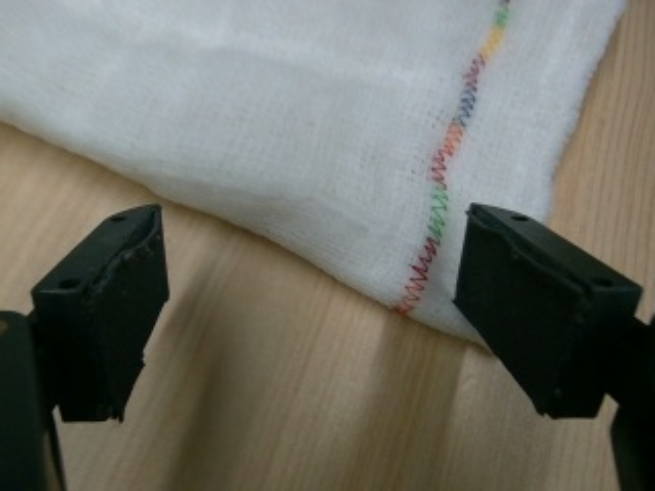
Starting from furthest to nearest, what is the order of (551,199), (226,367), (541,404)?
(551,199)
(226,367)
(541,404)

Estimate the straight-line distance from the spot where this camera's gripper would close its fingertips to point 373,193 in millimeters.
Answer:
20

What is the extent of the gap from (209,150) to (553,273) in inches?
3.21

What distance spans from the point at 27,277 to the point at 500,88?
137 millimetres

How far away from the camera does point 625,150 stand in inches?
5.43

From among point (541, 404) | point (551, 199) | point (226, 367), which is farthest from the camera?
point (551, 199)

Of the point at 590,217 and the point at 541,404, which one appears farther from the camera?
the point at 590,217

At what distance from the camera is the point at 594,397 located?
0.249 ft

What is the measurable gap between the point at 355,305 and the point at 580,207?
70 mm

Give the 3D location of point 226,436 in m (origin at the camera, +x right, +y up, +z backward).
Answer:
(-0.023, -0.043, -0.097)

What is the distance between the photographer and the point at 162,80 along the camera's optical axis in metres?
0.119

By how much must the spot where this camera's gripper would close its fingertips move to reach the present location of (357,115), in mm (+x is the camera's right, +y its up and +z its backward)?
(9, 37, -10)

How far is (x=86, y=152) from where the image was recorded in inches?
4.44

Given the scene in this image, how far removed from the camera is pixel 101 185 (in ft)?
0.375

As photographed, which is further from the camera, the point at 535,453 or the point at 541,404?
the point at 535,453

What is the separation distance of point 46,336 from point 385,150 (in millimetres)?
89

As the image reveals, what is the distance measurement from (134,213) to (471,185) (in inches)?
3.26

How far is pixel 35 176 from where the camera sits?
0.113 meters

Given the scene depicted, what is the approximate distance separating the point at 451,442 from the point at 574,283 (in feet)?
0.166

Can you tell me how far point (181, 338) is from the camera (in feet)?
0.337

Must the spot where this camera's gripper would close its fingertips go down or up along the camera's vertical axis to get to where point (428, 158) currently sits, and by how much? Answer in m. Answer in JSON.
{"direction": "up", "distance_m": 0.025}

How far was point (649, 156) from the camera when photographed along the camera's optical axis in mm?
138

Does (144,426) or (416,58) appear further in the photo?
(416,58)

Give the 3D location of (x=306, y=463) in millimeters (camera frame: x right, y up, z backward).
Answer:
(-5, -48, -97)

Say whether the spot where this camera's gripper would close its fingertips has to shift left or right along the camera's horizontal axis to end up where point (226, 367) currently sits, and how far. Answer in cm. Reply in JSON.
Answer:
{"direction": "left", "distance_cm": 2.3}

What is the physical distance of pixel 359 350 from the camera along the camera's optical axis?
0.107 metres

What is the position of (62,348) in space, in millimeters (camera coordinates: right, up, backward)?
(-40, -16, -63)
